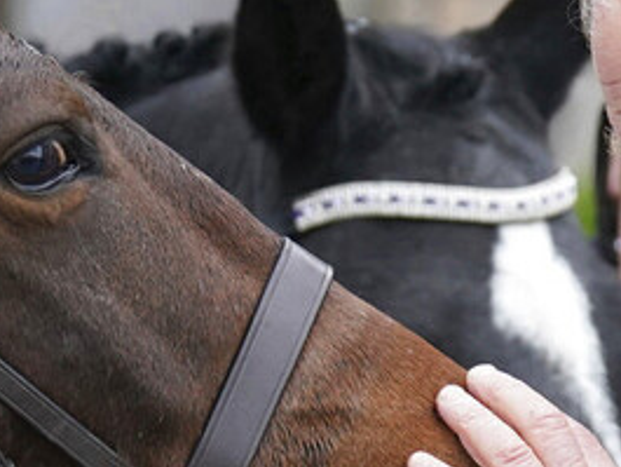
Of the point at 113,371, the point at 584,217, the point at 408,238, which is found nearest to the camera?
the point at 113,371

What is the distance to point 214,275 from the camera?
4709 millimetres

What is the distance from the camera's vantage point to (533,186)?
670 centimetres

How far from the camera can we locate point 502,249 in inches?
256

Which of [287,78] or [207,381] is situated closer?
[207,381]

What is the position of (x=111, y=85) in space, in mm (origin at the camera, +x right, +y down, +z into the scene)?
(-319, -237, 6967)

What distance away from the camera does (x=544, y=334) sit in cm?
627

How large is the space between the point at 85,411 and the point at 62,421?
0.05 m

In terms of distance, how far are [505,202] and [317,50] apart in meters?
0.37

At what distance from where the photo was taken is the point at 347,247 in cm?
657

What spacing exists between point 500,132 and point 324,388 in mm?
2216

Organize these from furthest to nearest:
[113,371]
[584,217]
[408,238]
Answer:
[584,217]
[408,238]
[113,371]

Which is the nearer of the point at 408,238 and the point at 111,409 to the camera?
the point at 111,409

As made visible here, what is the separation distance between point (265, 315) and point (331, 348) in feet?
0.32

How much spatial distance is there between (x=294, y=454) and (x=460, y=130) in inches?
87.1

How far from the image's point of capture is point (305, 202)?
666cm

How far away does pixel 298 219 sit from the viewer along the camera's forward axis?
6.65 meters

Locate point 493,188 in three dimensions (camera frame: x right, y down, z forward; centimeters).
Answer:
(28, -7, 663)

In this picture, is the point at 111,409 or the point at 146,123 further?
the point at 146,123

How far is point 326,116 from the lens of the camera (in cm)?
671

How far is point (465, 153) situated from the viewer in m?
6.72

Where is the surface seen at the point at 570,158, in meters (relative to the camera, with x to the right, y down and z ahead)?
(0.77, -0.22, 12.84)

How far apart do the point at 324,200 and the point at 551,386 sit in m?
0.66
